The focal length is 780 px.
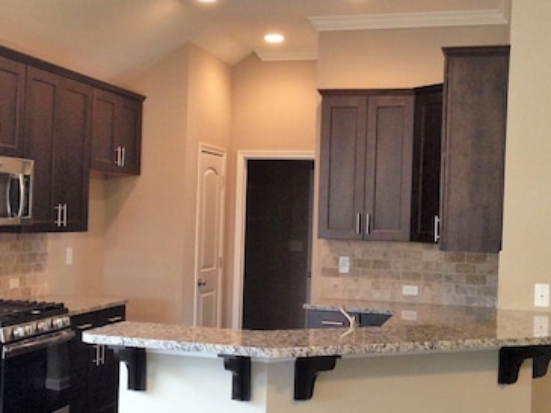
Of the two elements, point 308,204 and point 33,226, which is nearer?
point 33,226

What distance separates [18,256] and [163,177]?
154 centimetres

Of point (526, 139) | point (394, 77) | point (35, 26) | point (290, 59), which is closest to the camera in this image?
point (526, 139)

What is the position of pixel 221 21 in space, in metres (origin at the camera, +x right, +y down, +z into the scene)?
(-0.43, -1.45, 6.10)

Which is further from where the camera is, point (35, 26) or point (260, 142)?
point (260, 142)

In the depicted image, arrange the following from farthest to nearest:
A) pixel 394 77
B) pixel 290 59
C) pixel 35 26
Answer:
pixel 290 59
pixel 394 77
pixel 35 26

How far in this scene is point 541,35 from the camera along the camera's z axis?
388 centimetres

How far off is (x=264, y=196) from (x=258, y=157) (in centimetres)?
94

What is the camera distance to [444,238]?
442cm

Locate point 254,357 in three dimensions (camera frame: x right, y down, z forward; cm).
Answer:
(-7, 51, 260)

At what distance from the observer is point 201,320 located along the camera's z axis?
674cm

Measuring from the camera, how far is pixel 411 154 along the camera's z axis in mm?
5544

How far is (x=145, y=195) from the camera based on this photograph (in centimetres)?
639

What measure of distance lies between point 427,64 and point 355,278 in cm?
170

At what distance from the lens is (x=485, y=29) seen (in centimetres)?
575

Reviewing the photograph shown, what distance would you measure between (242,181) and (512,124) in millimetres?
3758

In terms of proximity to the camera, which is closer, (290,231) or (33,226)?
(33,226)

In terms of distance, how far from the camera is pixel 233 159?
24.0ft

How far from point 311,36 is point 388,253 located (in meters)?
1.96

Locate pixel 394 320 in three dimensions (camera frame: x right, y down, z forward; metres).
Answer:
(0.75, 0.72, 4.90)

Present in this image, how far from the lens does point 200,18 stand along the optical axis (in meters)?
6.01

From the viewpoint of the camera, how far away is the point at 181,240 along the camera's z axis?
20.7 ft

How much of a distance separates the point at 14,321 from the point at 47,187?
46.9 inches
